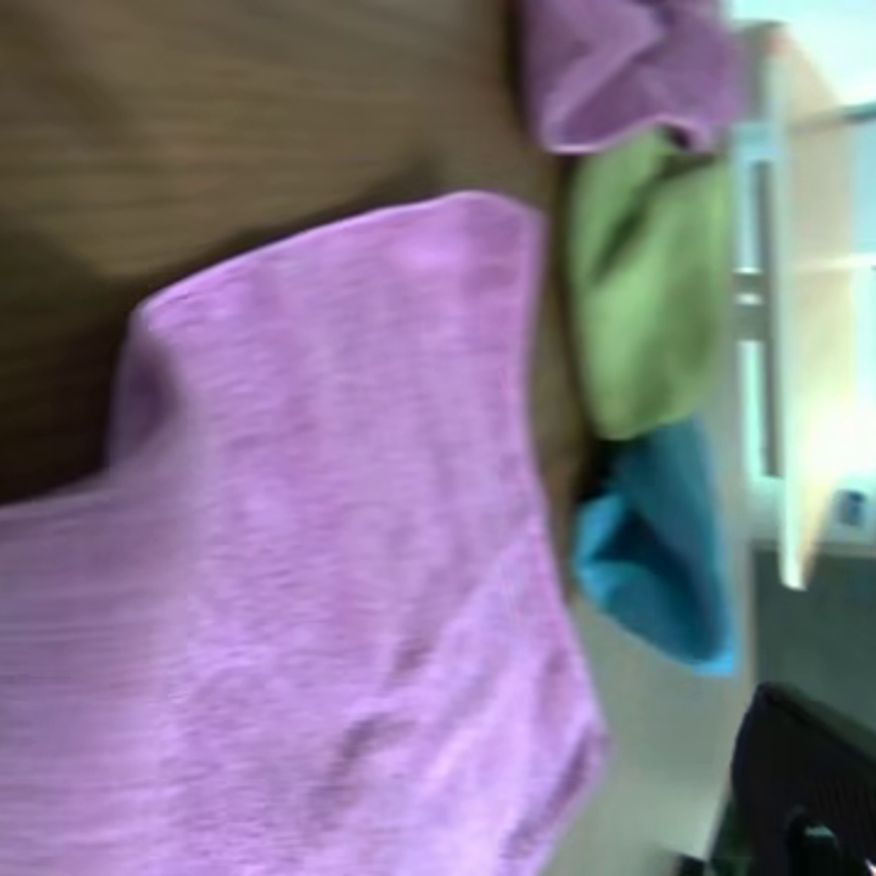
Input: Is the cloth at (x=648, y=543) still farther away than 40 centimetres along the line the tool tip is pointing? Write 1 for yes and 0 for no.
Output: 0
Input: Which direction and how far sideways to align the fingertips with the cloth at (x=648, y=543) (cm)?
Output: 15.8 centimetres right
